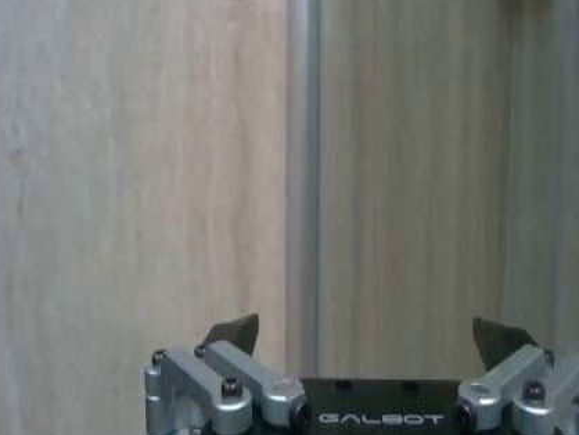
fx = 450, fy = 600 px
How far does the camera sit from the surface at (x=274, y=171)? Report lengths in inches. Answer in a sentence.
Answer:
The surface at (x=274, y=171) is at a depth of 26.0 inches.
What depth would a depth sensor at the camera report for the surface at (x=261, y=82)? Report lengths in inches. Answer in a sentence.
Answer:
In this image, the depth of the surface at (x=261, y=82) is roughly 24.9 inches.
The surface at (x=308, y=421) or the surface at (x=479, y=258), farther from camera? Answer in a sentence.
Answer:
Of the surface at (x=308, y=421) and the surface at (x=479, y=258), the camera is farther from the surface at (x=479, y=258).
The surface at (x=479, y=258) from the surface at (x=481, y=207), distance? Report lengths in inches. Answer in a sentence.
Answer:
Going straight from the surface at (x=479, y=258) to the surface at (x=481, y=207) covers 4.1 inches.
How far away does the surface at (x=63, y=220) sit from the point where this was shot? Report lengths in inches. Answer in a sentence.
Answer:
The photo places the surface at (x=63, y=220) at a depth of 19.4 inches.
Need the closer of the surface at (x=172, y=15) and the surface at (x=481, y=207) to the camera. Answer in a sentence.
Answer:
Of the surface at (x=172, y=15) and the surface at (x=481, y=207), the lower depth value goes to the surface at (x=172, y=15).
